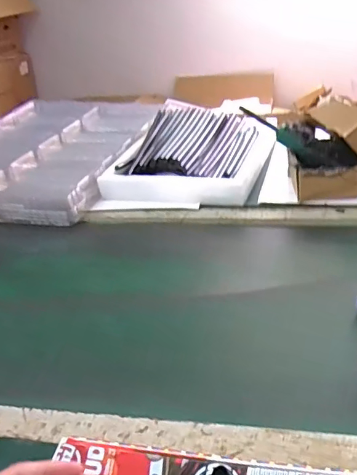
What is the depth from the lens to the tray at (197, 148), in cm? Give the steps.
Opposite edges: (107, 168), (259, 175)
Real span parallel to the image plane ≈ 32.6 cm
Apparent span = sqrt((259 - 107)^2 + (175 - 168)^2) = 152 px
Focal length ≈ 470 px
Distance from the camera = focal length * real span / apparent span = 470 * 32.6 / 152 = 100.8 cm
